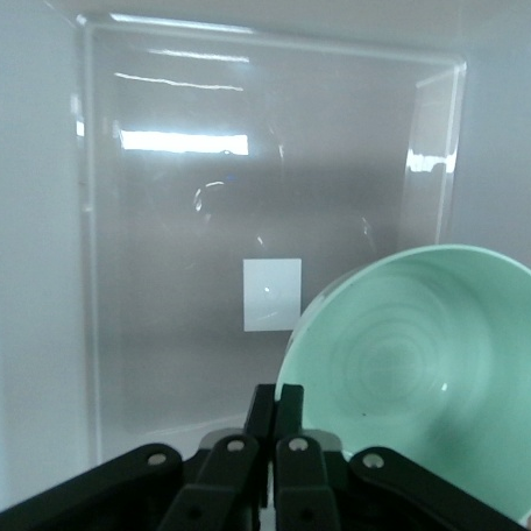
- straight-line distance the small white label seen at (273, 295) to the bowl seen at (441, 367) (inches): 4
